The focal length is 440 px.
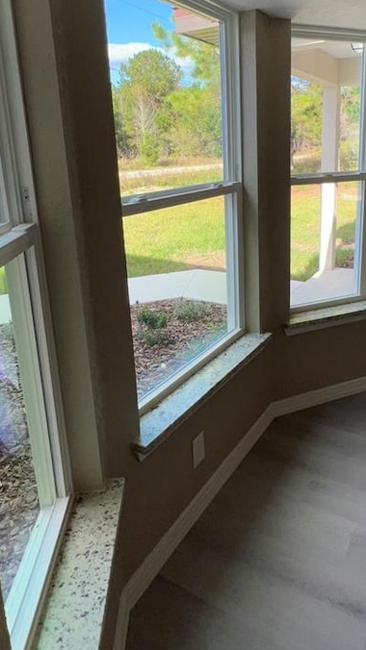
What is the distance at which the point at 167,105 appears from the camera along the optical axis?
1455mm

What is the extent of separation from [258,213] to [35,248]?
120cm

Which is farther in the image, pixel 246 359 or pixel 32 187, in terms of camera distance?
pixel 246 359

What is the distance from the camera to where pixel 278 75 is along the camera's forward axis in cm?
185

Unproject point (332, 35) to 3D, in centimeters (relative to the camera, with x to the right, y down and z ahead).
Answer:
(77, -149, 197)

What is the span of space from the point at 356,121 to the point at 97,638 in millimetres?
2424

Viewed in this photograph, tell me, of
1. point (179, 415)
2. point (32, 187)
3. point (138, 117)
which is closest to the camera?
point (32, 187)

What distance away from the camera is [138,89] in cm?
133

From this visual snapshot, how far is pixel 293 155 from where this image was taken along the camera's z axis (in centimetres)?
209

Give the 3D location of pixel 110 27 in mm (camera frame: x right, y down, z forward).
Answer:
(-222, -902, 1197)

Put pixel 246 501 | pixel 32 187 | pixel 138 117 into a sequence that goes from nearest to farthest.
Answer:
1. pixel 32 187
2. pixel 138 117
3. pixel 246 501

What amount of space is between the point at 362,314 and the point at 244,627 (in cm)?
160

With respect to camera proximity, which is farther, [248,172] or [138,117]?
[248,172]

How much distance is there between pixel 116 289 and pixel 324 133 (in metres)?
1.63

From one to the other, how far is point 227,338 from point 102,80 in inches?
52.1

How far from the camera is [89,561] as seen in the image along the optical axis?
1.23 meters

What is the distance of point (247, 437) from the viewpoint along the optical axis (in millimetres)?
2297

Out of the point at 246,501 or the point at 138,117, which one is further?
the point at 246,501

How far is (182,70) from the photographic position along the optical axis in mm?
1491

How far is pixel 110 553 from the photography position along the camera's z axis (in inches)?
48.8

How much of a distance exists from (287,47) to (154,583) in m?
2.26

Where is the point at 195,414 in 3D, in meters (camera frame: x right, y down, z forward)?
(0.05, 0.33, 1.80)

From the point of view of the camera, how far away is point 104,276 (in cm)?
126
